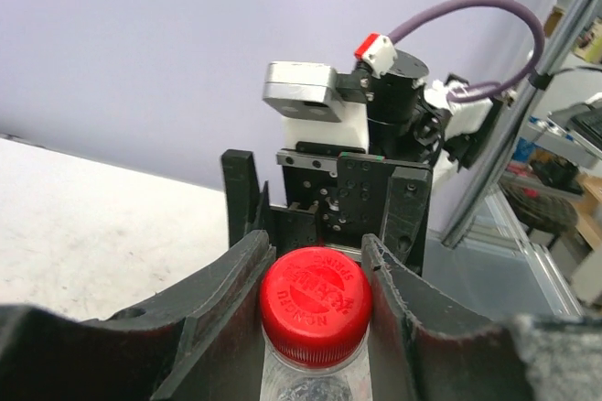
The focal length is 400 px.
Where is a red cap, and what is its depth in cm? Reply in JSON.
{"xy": [316, 291], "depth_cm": 10.2}
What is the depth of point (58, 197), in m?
0.708
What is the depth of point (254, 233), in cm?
13.9
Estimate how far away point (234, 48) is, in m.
0.730
